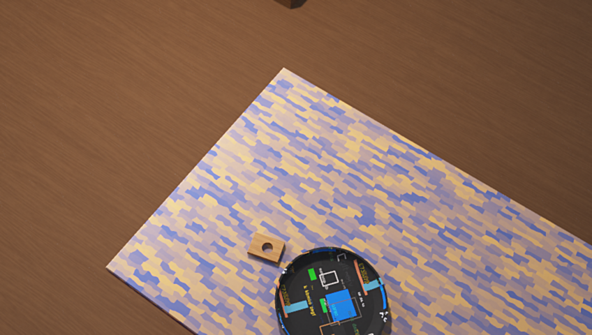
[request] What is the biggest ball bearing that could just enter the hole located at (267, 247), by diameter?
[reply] about 2 cm
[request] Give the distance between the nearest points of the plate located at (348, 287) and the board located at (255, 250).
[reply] about 2 cm
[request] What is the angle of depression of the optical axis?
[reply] about 61°
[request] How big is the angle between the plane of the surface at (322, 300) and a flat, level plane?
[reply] about 0°
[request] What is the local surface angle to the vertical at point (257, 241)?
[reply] about 90°
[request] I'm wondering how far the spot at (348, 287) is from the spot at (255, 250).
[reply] about 19 cm
